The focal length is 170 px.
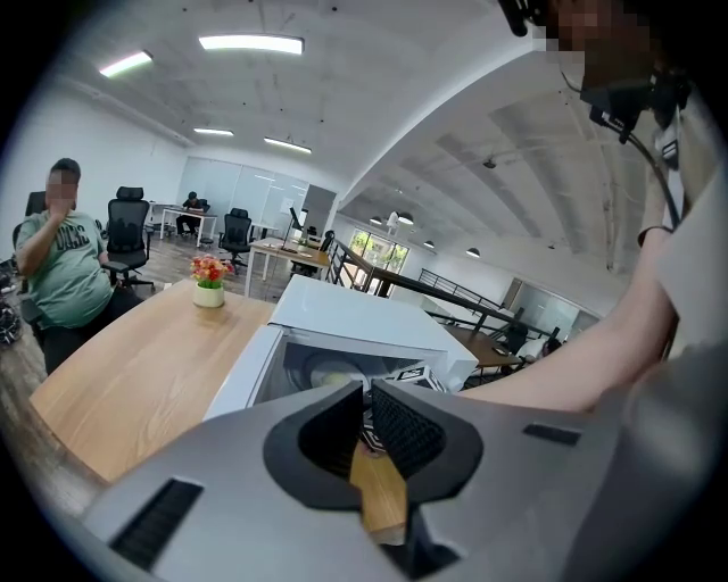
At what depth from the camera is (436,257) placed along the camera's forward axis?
563.5cm

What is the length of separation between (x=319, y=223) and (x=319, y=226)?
0.101 meters

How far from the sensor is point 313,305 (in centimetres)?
32.7

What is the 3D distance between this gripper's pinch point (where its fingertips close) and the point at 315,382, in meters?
0.343

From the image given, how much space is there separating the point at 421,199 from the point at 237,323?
5.533 metres

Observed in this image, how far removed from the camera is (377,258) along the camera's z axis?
5.430m

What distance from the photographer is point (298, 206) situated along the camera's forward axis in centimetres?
421.7

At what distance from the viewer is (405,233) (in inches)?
220.08

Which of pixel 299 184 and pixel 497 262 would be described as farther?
pixel 497 262

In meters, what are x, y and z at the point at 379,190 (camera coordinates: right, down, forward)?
(0.419, -3.349, 5.040)

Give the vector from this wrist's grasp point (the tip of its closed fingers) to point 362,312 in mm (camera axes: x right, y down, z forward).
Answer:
(-17, -13, 274)

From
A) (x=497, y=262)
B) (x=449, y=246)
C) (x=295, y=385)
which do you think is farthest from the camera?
(x=449, y=246)

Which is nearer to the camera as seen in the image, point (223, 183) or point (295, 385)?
point (295, 385)

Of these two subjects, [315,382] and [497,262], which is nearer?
[315,382]

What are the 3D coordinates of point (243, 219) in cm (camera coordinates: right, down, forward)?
(-216.2, -131.5, 252.9)

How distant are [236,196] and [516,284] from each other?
27.493 ft

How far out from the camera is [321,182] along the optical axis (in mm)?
4124

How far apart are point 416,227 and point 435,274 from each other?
1.730 meters

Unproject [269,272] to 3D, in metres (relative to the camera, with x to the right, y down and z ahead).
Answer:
(-1.903, -0.428, 3.090)

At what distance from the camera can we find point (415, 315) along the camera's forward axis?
49.7 cm

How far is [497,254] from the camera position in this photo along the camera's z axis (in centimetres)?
450.9

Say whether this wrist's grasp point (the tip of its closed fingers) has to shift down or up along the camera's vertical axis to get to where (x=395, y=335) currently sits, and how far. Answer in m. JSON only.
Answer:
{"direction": "down", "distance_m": 0.030}

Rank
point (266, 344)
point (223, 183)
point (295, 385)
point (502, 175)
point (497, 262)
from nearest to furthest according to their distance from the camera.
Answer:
point (266, 344) < point (295, 385) < point (502, 175) < point (223, 183) < point (497, 262)

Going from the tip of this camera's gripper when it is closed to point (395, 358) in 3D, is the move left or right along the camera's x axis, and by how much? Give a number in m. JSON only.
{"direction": "right", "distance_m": 0.070}

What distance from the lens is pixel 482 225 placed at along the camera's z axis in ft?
14.812

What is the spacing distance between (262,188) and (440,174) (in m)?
4.420

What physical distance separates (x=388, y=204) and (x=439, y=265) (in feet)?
9.026
